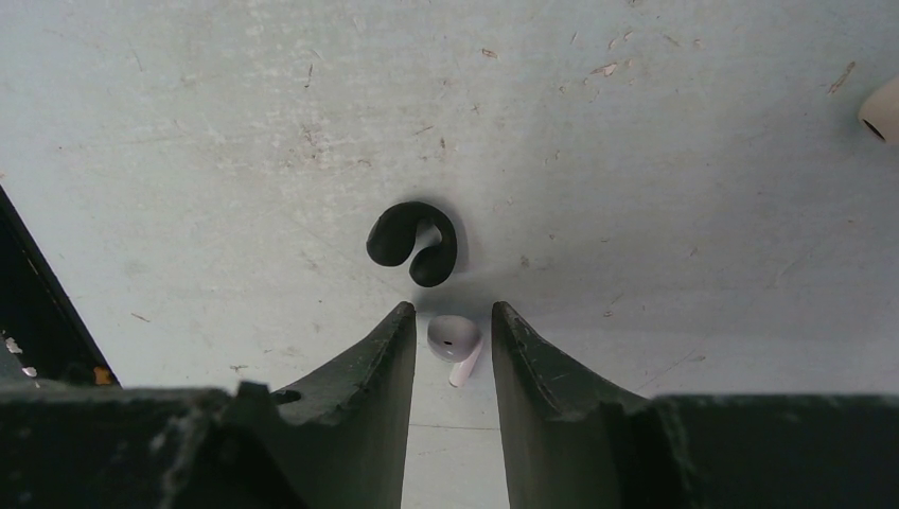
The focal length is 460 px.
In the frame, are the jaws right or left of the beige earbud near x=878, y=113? left
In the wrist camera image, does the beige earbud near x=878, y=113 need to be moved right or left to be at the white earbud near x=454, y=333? left
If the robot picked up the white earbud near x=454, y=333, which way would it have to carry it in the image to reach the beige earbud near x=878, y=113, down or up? up
